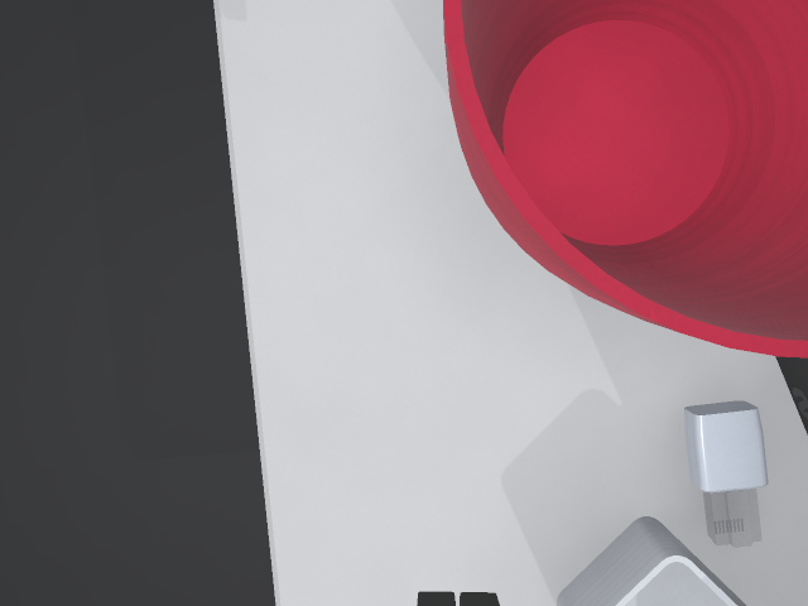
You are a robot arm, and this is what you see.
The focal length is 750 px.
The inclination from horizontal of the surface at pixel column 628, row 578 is 90 deg.
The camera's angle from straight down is 5 deg.
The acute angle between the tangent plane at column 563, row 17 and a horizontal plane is 74 deg.
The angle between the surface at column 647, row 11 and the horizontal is 74 deg.
